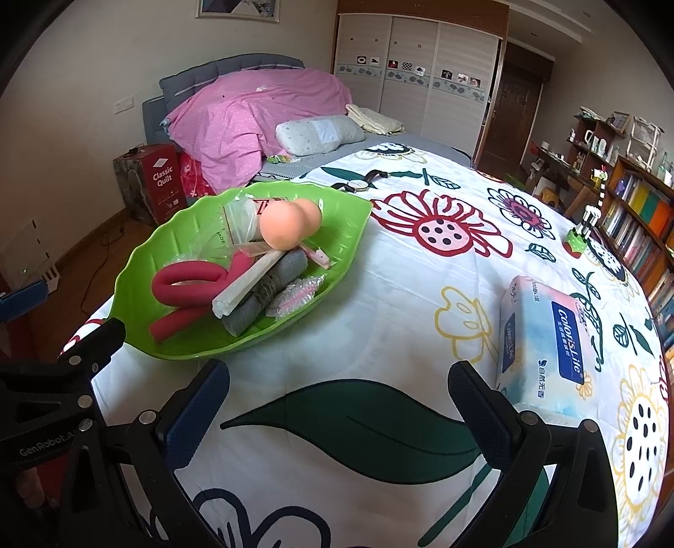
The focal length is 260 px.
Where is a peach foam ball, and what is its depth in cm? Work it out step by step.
Location: (282, 227)
Opposite edges: (267, 243), (298, 205)
Size in the image = √((298 − 267)² + (243 − 205)²) = 49 px
True size ≈ 3.7 cm
Distance = focal length × true size ÷ size in the image = 260 × 3.7 ÷ 49 = 19.6 cm
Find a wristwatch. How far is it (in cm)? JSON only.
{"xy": [358, 183], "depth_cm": 36.1}
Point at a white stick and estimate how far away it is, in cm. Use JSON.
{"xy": [248, 282], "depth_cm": 15.4}
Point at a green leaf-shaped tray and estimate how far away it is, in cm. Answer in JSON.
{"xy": [139, 269], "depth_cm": 17.8}
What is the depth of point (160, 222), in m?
1.418
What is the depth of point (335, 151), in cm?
143.8
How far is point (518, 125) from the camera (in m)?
3.219
